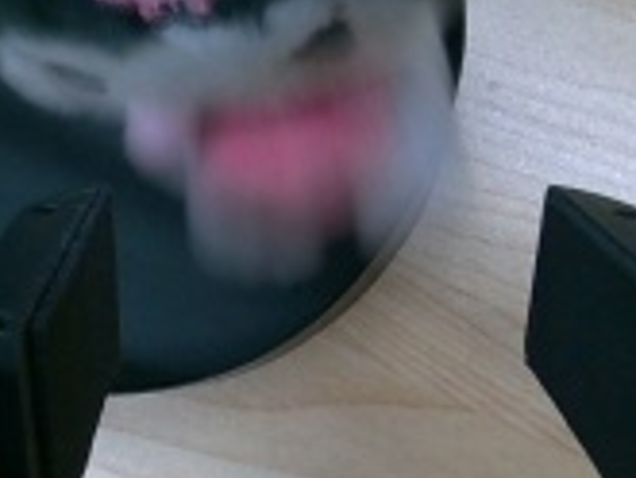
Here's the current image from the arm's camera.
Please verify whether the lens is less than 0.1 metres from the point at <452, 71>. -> no
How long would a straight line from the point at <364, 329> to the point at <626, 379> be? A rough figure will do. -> About 0.11 metres.
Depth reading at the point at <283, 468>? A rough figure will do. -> It's about 0.19 metres away.
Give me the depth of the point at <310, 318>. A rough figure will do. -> The depth is 0.19 metres.
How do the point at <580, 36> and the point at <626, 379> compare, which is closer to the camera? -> Closer: the point at <626, 379>
